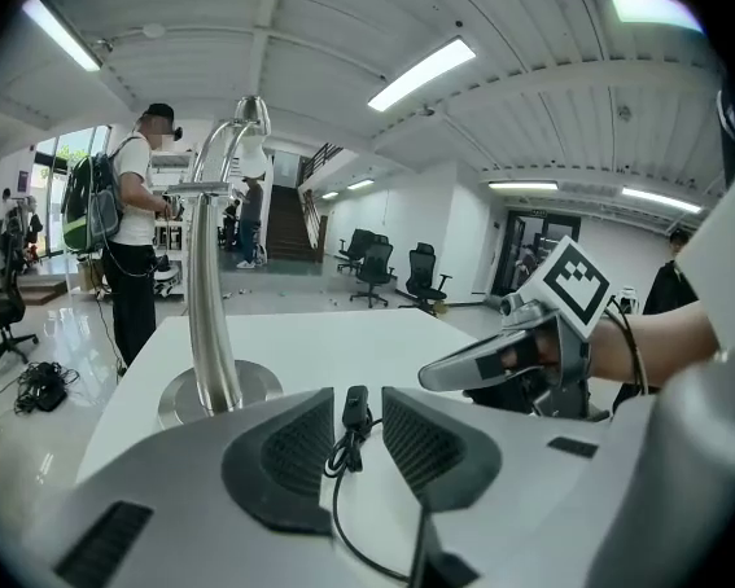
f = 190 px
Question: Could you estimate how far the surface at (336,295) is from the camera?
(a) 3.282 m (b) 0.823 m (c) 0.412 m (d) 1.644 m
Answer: (a)

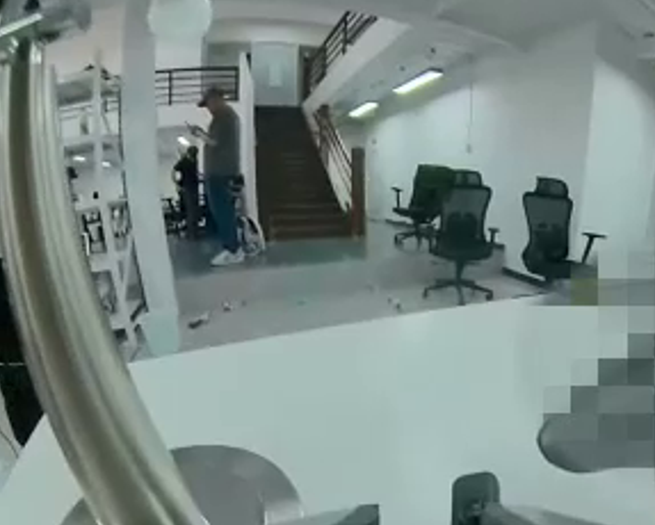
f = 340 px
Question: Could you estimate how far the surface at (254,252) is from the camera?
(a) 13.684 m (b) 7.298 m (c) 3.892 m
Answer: (c)

